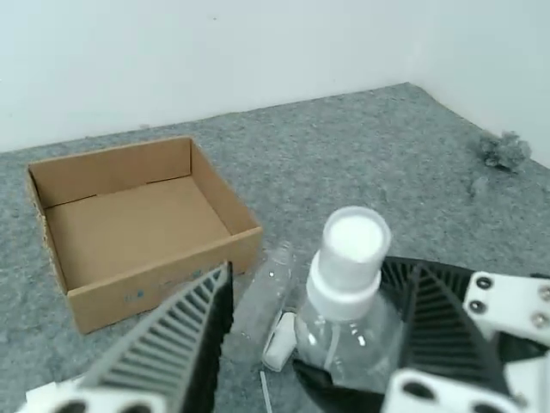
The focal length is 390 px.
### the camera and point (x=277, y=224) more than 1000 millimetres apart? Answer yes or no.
no

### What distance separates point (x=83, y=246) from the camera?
401 millimetres

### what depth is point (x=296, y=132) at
636 millimetres

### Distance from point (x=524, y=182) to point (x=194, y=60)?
555 millimetres

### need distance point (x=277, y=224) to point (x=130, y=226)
172 millimetres

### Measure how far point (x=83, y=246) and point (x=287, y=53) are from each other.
452 millimetres

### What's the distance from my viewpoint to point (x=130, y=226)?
428 millimetres

